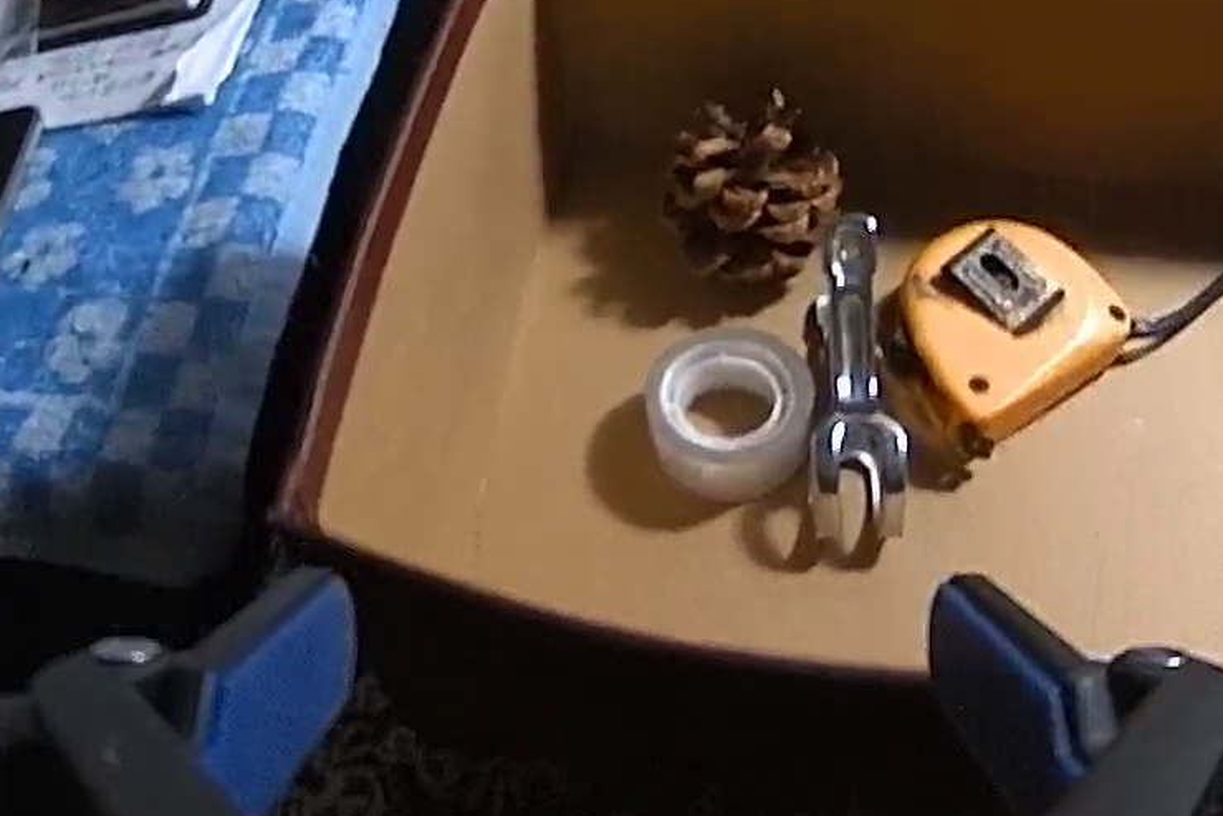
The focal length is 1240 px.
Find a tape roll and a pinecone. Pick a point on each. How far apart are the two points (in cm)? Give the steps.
Tape roll: pixel (727, 467), depth: about 29.3 cm
Pinecone: pixel (755, 199), depth: about 31.7 cm
Difference across the image: about 6.6 cm
Depth difference = 31.7 - 29.3 = 2.4 cm
Total distance = sqrt(difference across the image^2 + depth difference^2) = sqrt(6.6^2 + 2.4^2) = 7.0 cm
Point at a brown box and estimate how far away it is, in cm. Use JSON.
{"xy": [1151, 78], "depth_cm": 32.9}
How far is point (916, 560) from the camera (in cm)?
28.8
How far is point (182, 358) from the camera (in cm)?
35.8
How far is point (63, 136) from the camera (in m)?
0.43
